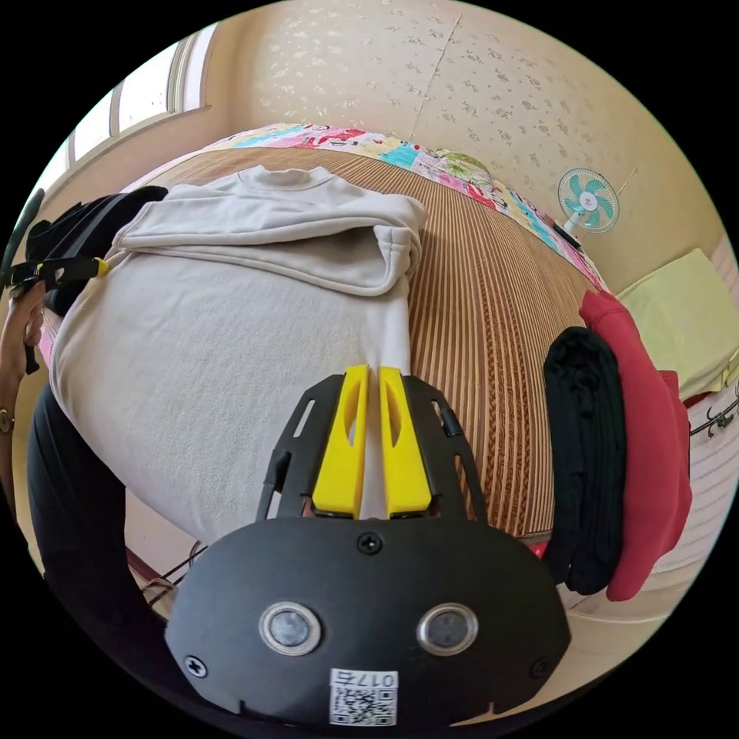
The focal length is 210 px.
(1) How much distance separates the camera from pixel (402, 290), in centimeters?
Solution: about 19.2 centimeters
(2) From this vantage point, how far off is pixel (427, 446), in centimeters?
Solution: about 7.6 centimeters
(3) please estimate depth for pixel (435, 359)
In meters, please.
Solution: about 0.185 meters
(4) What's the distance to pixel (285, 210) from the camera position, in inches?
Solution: about 6.9 inches
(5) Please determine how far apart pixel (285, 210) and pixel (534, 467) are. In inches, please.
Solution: about 14.3 inches
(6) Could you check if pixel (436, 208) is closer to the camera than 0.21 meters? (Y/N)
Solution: N
